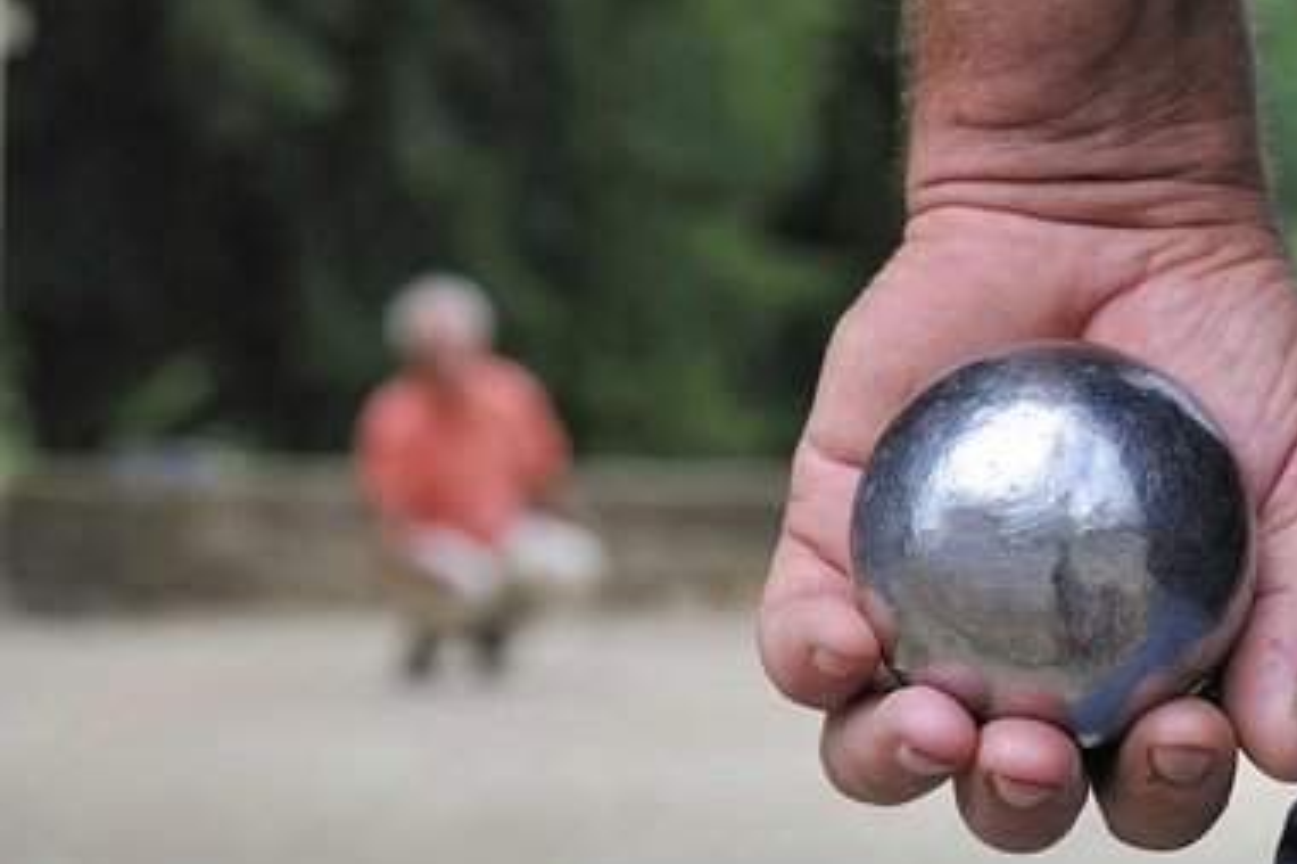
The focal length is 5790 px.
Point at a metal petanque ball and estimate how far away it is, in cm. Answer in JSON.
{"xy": [1052, 537], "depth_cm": 105.5}
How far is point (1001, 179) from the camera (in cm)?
113.2
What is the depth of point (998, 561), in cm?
104.9
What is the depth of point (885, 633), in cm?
106.4
